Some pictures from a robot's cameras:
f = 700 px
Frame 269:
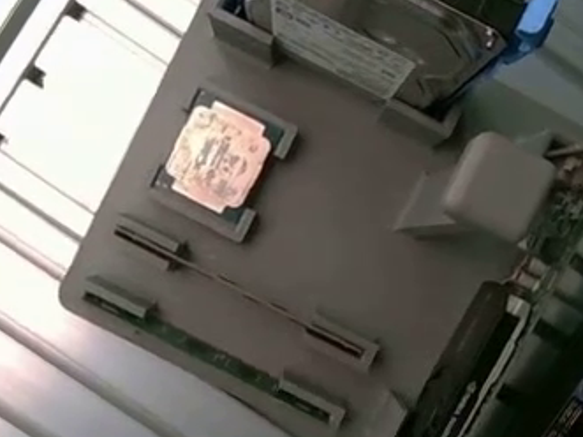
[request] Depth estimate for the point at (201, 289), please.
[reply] It's 359mm away.
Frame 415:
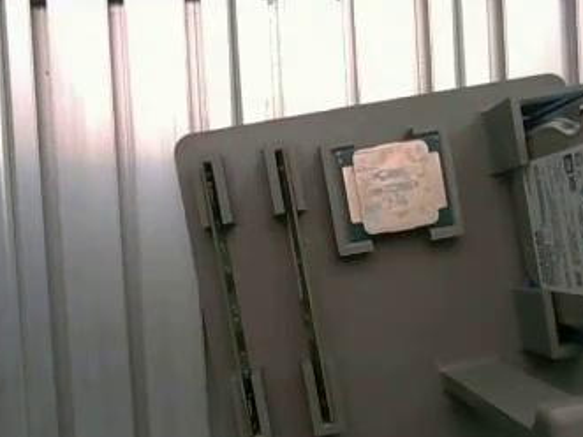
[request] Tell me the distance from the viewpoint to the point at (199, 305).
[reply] Around 360mm.
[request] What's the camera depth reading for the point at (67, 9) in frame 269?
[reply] It's 374mm away.
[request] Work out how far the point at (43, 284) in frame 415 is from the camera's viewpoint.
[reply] Close to 360mm.
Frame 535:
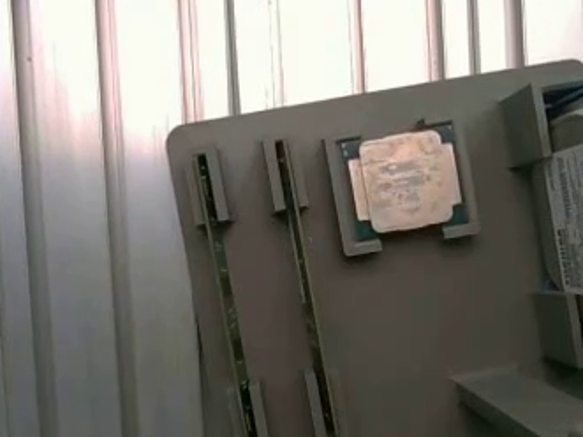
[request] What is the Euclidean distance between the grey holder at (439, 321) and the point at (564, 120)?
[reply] 107mm or so.
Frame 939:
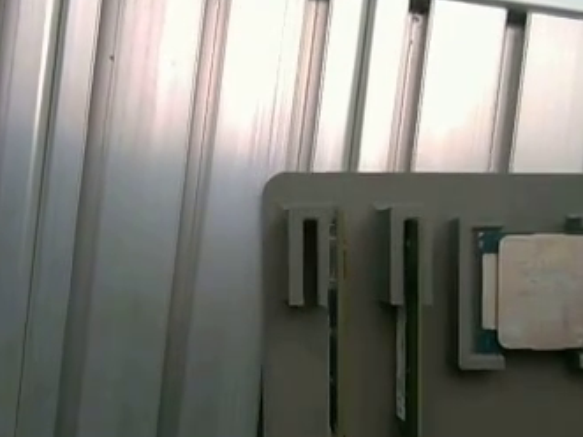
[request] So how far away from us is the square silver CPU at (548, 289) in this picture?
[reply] The square silver CPU at (548, 289) sits about 258mm away.
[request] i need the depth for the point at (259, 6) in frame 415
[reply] About 373mm from the camera.
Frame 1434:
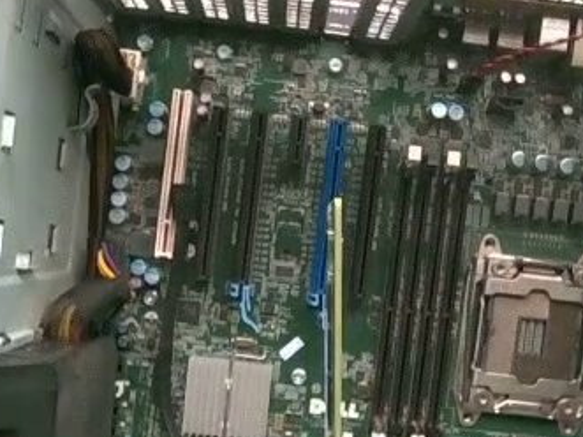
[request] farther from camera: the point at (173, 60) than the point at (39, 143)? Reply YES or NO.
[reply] YES
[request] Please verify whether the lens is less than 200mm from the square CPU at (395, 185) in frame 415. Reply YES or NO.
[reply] NO
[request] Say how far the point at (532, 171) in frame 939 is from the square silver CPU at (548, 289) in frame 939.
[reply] Estimated: 51mm.
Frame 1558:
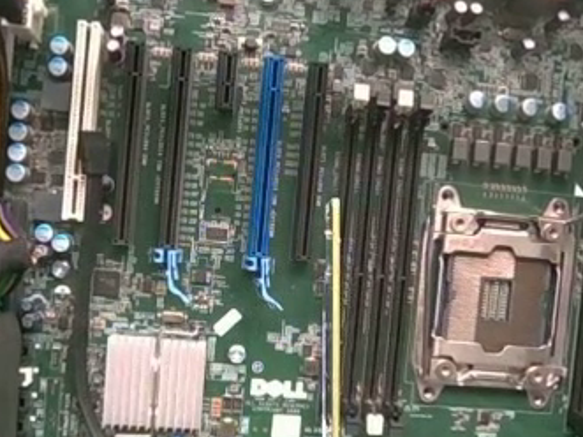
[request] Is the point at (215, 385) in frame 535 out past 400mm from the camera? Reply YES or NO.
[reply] NO
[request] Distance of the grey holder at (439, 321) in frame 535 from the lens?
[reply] Looks like 330mm.
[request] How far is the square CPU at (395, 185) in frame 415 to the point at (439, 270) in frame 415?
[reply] Somewhere around 51mm.
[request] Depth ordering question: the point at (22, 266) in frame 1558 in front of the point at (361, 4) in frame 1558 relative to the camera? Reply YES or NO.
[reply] YES
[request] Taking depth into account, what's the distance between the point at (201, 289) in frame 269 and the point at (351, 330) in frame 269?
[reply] Roughly 80mm.
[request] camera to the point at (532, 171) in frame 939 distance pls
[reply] The camera is 280mm from the point at (532, 171) in frame 939.
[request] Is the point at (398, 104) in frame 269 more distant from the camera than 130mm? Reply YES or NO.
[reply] YES
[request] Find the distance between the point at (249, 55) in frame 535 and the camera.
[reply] It's 343mm away.
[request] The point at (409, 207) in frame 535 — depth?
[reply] I'd say 320mm.
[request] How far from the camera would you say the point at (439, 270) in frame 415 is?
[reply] It's about 359mm away.
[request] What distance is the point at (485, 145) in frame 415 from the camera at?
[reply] Around 364mm.
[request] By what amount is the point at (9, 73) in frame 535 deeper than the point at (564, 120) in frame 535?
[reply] Roughly 51mm farther from the camera.
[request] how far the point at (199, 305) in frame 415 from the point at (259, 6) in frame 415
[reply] About 160mm.
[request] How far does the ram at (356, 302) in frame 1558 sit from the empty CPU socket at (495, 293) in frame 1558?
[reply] Looks like 68mm.
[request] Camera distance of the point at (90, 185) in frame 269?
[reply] The point at (90, 185) in frame 269 sits about 370mm away.
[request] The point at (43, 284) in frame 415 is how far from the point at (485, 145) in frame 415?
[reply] approx 241mm
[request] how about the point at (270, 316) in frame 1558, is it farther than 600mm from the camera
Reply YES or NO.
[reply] NO
